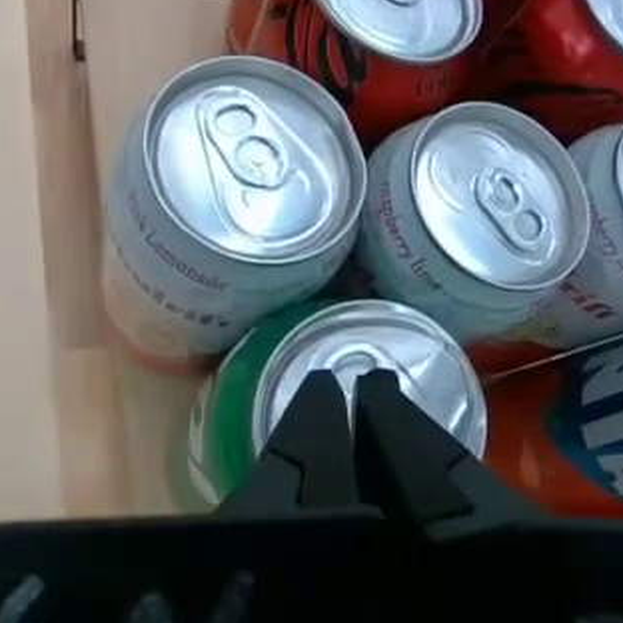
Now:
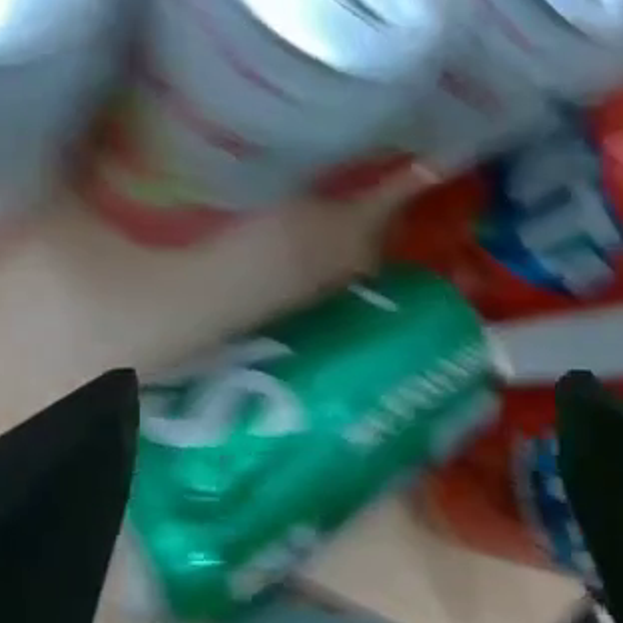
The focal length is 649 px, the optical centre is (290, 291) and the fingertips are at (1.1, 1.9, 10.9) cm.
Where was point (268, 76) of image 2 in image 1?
[442, 284]
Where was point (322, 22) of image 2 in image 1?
[483, 251]
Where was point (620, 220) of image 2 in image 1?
out of view
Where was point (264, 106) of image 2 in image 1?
[440, 302]
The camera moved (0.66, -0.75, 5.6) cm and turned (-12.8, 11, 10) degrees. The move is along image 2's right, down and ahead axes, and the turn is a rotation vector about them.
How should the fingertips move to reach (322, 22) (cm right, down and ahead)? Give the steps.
Same point in image 1: (483, 251)
Lens distortion: small
Corrected for the turn = (483, 251) rotated by (12.8, -11, -10) degrees = (336, 83)
Disparity in y = 83 - 22 = 61 px
Pixels from centre = 83 - 291 = -208 px
Depth = (focal length × move down - pixels from centre × move ahead) / disparity = (649 × (-0.75) - (-208) × 5.6) / 61 = (-486.75 - (-1164.8)) / 61 = 678.05 / 61 = 11.1 cm
Right of the camera = (x - centre x) × depth / focal length = (322 - 290) × 11.1 / 649 = 0.5 cm
Down from the camera = (y - centre y) × depth / focal length = (22 - 291) × 11.1 / 649 = -4.6 cm
From the fingertips = (right, down, depth) - fingertips = (0.5, -4.6, 11.1) - (1.1, 1.9, 10.9) = (-0.6, -6.5, 0.2) cm
Between the fingers? no
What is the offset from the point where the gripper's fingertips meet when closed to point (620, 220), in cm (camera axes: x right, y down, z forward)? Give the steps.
Same point in image 1: out of view, so can't triangulate
Depth ≈ 16.6 cm
Right of the camera = (x - centre x) × depth / focal length = (620 - 290) × 16.6 / 649 = 8.4 cm
Down from the camera = (y - centre y) × depth / focal length = (220 - 291) × 16.6 / 649 = -1.8 cm
From the fingertips = (right, down, depth) - fingertips = (8.4, -1.8, 16.6) - (1.1, 1.9, 10.9) = (7.3, -3.7, 5.7) cm
Between the fingers? no
